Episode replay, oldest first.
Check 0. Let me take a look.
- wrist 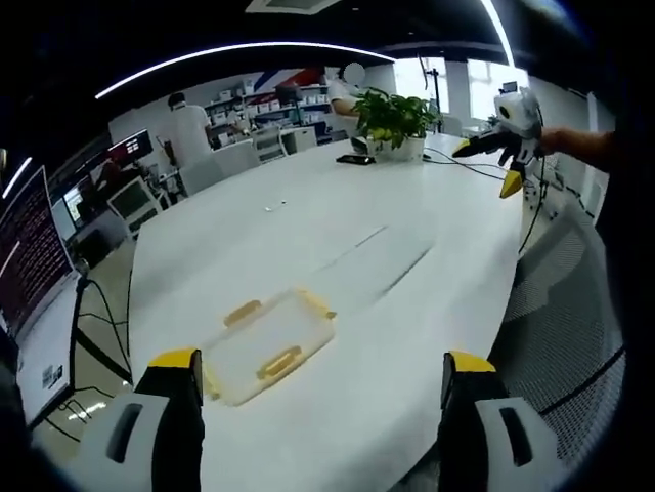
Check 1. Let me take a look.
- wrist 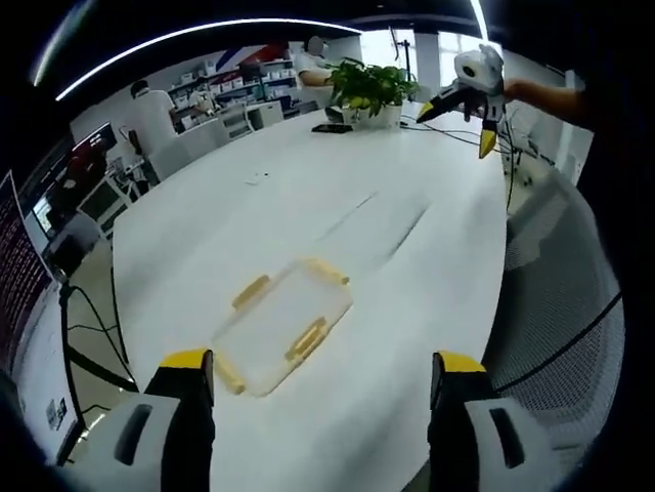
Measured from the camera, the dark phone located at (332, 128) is 31.4 inches away.
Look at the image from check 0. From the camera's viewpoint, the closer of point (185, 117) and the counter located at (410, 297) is the counter located at (410, 297).
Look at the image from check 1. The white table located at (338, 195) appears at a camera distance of 17.0 inches.
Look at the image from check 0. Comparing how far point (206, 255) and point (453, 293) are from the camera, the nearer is point (453, 293).
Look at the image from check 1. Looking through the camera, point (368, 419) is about 6.5 inches away.
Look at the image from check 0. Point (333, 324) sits 10.9 inches from the camera.
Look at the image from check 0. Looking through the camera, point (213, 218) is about 24.0 inches away.
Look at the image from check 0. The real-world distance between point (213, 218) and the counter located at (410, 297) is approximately 23.4 inches.
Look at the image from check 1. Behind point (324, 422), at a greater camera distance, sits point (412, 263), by 4.9 inches.
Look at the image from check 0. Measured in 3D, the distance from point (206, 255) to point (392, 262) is 15.6 inches.
